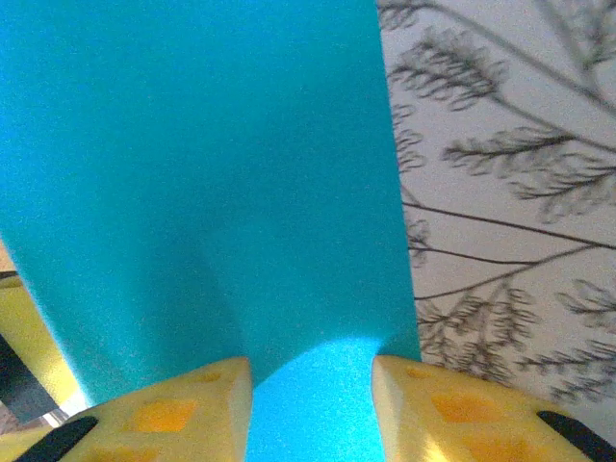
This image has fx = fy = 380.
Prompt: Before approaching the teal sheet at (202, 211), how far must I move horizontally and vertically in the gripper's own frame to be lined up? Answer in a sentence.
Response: To center the teal sheet at (202, 211) on the tool axis, the gripper moves 2.6 centimetres to the left and 4.0 centimetres up.

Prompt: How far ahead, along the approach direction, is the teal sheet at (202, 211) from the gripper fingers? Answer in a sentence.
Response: Counting only the direction the gripper points, the teal sheet at (202, 211) is ahead of the jaw tips by 1.0 centimetres.

